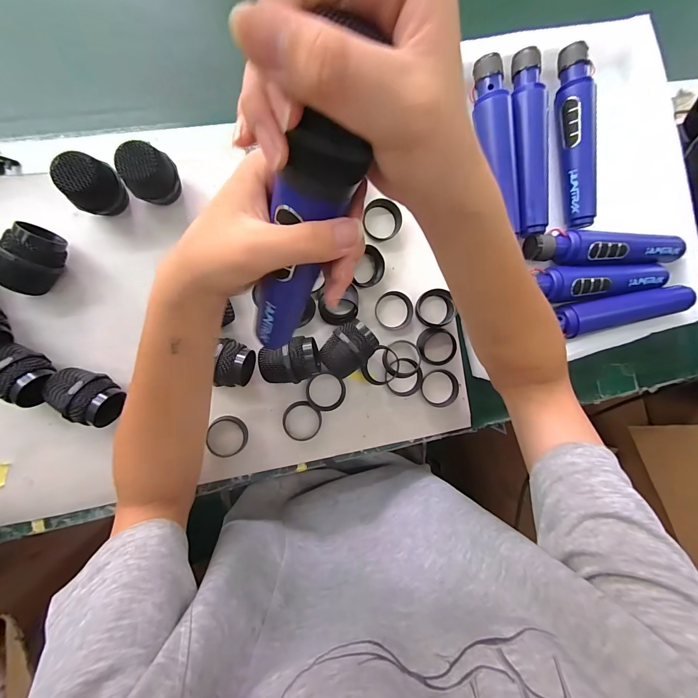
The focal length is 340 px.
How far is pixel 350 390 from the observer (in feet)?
1.267

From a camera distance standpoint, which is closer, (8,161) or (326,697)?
(326,697)

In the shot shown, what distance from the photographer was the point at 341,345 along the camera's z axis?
0.340 metres

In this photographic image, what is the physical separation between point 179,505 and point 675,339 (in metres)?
0.641

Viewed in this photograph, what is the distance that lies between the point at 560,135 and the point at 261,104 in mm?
397

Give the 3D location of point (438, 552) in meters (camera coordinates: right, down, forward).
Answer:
(0.086, 0.197, 0.325)

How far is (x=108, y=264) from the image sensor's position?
35.0 cm

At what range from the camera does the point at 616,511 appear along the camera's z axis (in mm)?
220

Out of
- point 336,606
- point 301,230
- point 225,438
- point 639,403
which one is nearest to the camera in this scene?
point 301,230

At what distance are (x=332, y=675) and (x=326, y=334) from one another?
27.8cm

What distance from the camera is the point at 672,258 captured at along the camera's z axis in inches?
15.57

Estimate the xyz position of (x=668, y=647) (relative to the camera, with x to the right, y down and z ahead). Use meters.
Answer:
(0.162, 0.152, 0.171)

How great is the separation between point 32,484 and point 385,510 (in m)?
0.379

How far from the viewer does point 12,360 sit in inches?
12.03

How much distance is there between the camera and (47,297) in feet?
1.114

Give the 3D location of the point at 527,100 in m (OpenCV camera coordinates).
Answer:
(0.190, -0.265, 0.359)

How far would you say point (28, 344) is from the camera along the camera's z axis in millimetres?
337

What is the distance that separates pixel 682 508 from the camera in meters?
0.601

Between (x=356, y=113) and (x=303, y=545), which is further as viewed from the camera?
(x=303, y=545)

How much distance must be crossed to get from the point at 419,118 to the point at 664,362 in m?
0.548

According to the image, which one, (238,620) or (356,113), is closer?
(356,113)

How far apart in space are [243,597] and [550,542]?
25.0cm

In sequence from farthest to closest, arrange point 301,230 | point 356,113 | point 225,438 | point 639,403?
point 639,403
point 225,438
point 301,230
point 356,113
